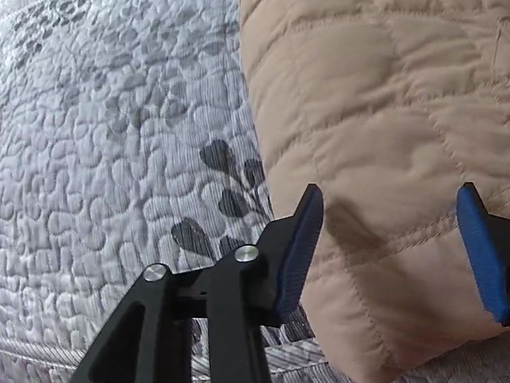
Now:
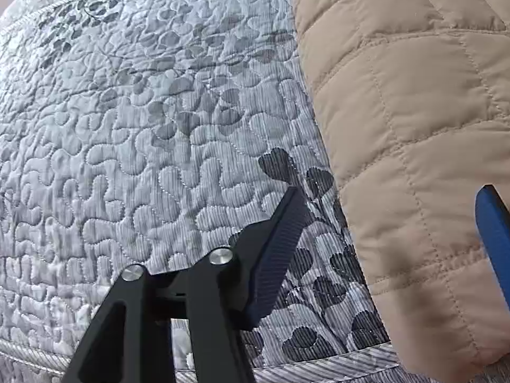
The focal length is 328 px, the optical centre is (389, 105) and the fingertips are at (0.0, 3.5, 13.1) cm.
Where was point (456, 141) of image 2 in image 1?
[367, 127]
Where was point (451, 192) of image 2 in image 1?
[359, 179]
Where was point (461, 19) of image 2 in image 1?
[392, 2]
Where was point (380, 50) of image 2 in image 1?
[302, 36]
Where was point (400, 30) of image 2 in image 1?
[325, 15]
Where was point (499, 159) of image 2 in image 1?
[413, 145]
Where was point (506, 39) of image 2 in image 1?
[441, 22]
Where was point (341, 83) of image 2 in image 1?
[267, 70]
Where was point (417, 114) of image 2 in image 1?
[330, 100]
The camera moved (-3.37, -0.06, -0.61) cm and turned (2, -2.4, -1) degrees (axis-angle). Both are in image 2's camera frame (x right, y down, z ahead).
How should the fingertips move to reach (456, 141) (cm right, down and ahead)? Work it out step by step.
Same point in image 1: (367, 127)
Lens distortion: small
With the camera's turn undone = (367, 127) rotated by (-2, 2.4, 1) degrees = (380, 138)
Shift in x = 380 - 456 = -76 px
Pixels from centre = 380 - 389 = -9 px
Depth = (focal length · move right - pixels from centre · move ahead) / shift = (328 · (-3.37) - (-9) · (-0.61)) / (-76) = (-1105.36 - 5.49) / (-76) = -1110.85 / (-76) = 14.6 cm
Right of the camera = (x - centre x) · depth / focal length = (456 - 389) · 14.6 / 328 = 3.0 cm
Down from the camera = (y - centre y) · depth / focal length = (141 - 105) · 14.6 / 328 = 1.6 cm
From the fingertips = (right, down, depth) - fingertips = (3.0, 1.6, 14.6) - (0.0, 3.5, 13.1) = (3.0, -1.9, 1.5) cm
Between the fingers? no
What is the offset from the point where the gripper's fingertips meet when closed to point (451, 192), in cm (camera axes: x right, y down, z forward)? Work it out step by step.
Same point in image 1: (359, 179)
Lens distortion: small
With the camera's turn undone = (359, 179) rotated by (-2, 2.4, 1) degrees = (371, 190)
Shift in x = 371 - 451 = -80 px
Pixels from centre = 371 - 389 = -18 px
Depth = (focal length · move right - pixels from centre · move ahead) / shift = (328 · (-3.37) - (-18) · (-0.61)) / (-80) = (-1105.36 - 10.98) / (-80) = -1116.34 / (-80) = 14.0 cm
Right of the camera ≈ 2.8 cm
Down from the camera ≈ 3.8 cm
From the fingertips = (right, down, depth) - fingertips = (2.8, 3.8, 14.0) - (0.0, 3.5, 13.1) = (2.8, 0.3, 0.9) cm
Between the fingers? maybe
